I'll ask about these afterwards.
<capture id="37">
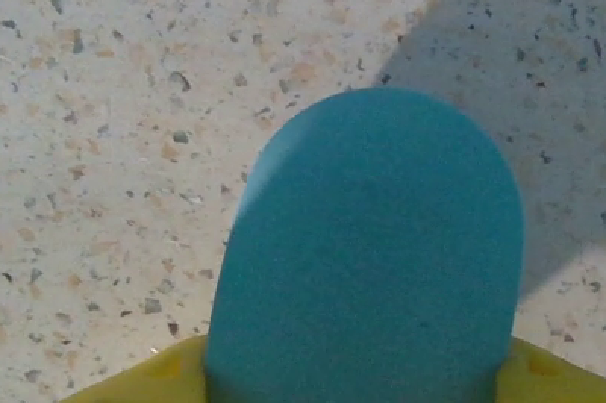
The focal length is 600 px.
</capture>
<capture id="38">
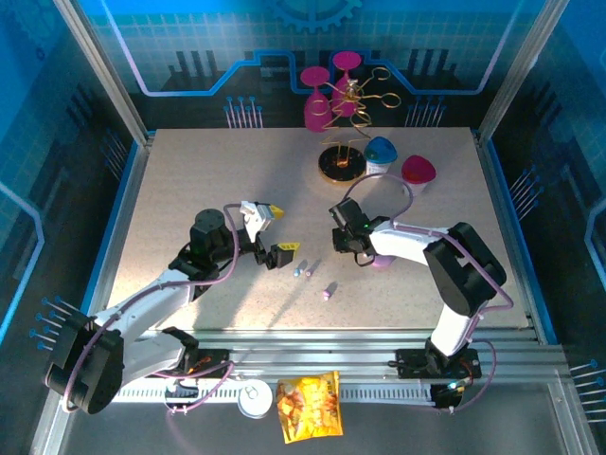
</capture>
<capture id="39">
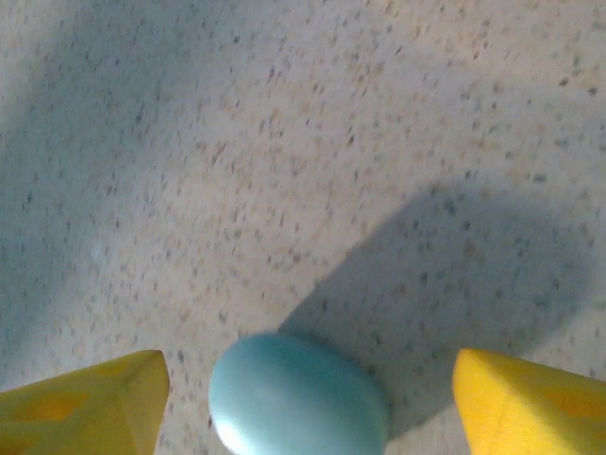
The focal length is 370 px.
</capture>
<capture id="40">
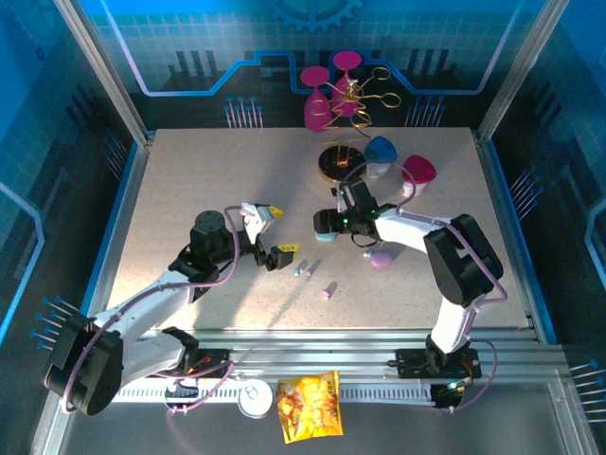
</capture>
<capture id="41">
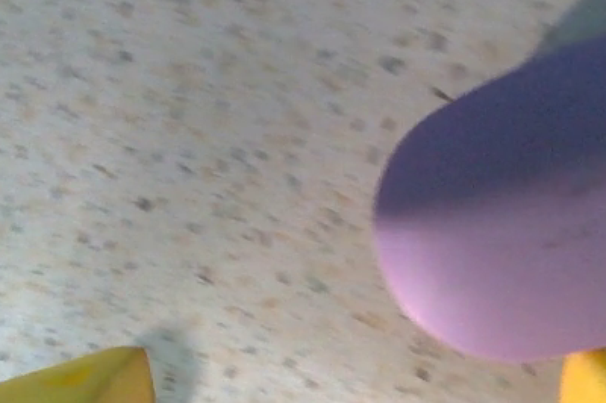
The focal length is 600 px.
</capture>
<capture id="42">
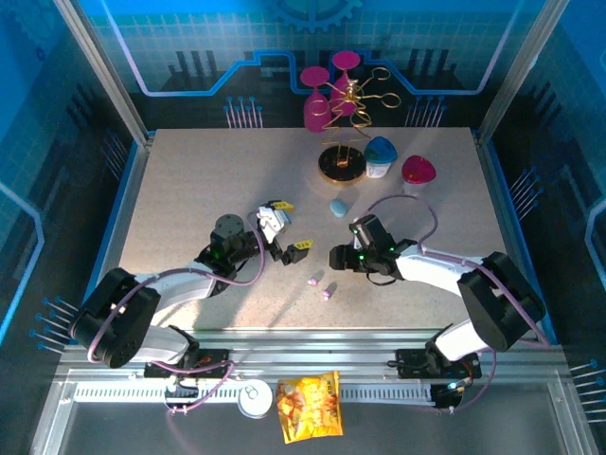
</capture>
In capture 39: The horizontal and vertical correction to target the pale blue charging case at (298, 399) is 0.003 m to the left and 0.022 m down.
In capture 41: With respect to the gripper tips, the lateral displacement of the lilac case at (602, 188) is 0.032 m to the right.
